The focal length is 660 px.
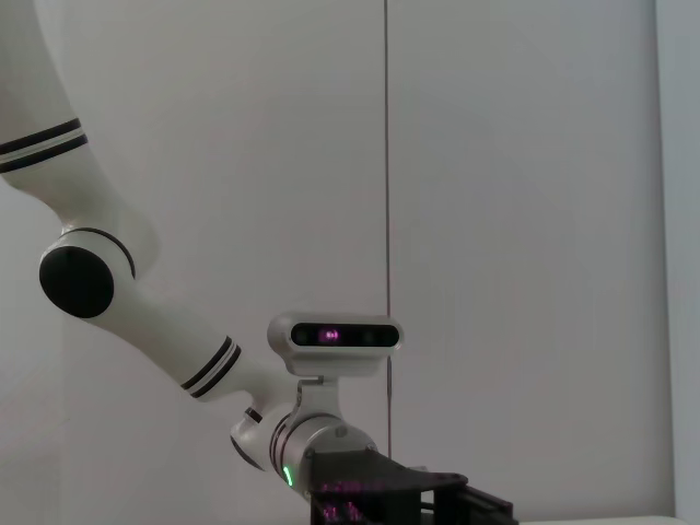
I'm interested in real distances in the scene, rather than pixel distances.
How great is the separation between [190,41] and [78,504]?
54.5 cm

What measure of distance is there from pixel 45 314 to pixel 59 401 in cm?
11.4

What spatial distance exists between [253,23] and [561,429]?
61.4 cm

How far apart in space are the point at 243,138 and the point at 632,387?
0.568m

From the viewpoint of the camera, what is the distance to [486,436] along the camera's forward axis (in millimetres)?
819

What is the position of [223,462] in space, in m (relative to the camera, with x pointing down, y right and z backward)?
(0.232, -0.157, -0.780)

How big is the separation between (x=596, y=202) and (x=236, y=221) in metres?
0.438

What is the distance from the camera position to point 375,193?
31.13 inches

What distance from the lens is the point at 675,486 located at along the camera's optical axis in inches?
32.40

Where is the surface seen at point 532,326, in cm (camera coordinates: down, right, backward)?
(7.7, 21.6, -82.0)

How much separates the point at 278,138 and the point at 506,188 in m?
0.282

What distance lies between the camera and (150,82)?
2.492ft

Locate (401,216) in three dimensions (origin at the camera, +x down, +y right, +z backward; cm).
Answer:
(-5.8, 5.4, -79.5)

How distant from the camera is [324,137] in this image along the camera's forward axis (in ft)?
2.563

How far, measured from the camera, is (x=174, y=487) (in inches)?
30.48

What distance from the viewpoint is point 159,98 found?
0.761 metres

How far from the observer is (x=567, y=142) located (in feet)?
2.669

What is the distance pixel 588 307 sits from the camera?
2.709ft
